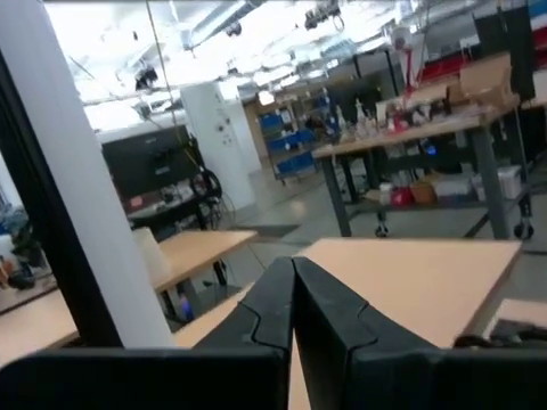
Input: Determine whether the spot at pixel (353, 194) is located at a distance greater than 600 centimetres from the camera. Write 1 for yes and 0 for no.
Output: 0
Input: Determine whether the spot at pixel (382, 183) is located at a distance greater than 700 centimetres from the camera. Write 1 for yes and 0 for no.
Output: 0
Input: Determine whether the spot at pixel (370, 153) is located at a distance greater than 800 centimetres from the camera. Write 1 for yes and 0 for no.
Output: 0
Input: Determine whether the spot at pixel (410, 232) is located at a distance greater than 200 centimetres from the camera. Write 1 for yes and 0 for no.
Output: 1
Input: Determine whether the spot at pixel (279, 107) is located at a distance greater than 250 centimetres from the camera. Write 1 for yes and 0 for no.
Output: 1
Input: Determine whether the spot at pixel (129, 182) is located at a distance greater than 150 centimetres from the camera. Write 1 for yes and 0 for no.
Output: 1
Input: At what distance from the camera does the spot at pixel (135, 107) appear?
Output: Estimated at 465 centimetres.
